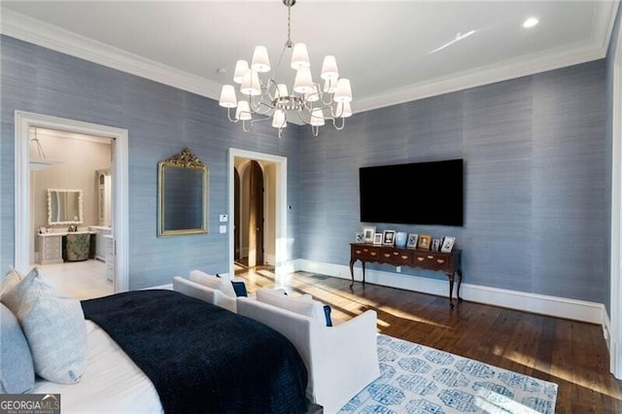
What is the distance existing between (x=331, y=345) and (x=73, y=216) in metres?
8.45

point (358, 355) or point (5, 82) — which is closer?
point (358, 355)

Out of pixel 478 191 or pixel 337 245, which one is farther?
pixel 337 245

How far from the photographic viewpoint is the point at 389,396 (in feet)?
7.66

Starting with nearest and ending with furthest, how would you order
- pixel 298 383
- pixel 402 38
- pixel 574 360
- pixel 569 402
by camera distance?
pixel 298 383
pixel 569 402
pixel 574 360
pixel 402 38

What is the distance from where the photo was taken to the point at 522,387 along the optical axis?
244cm

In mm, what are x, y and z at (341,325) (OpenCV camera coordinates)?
(223, 858, 2291)

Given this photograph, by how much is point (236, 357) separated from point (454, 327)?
9.42 feet

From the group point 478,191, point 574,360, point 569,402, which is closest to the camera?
point 569,402

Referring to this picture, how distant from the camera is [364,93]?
5.32 m

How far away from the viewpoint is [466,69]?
437 centimetres

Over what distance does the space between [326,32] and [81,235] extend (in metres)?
7.56

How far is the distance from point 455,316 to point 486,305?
70 centimetres

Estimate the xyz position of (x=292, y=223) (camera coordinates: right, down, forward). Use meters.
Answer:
(-0.39, 0.33, 6.45)

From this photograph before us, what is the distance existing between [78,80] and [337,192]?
4163 mm

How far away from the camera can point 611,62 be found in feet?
9.82

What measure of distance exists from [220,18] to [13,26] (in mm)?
2085

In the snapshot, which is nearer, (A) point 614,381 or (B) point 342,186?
(A) point 614,381

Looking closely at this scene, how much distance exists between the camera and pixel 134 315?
2.26 meters

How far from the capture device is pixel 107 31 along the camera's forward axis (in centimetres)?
343

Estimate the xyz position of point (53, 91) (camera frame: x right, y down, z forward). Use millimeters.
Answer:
(-2822, -1264, 3461)

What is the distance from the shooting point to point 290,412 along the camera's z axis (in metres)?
1.75

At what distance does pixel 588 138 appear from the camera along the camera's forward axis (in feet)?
12.1
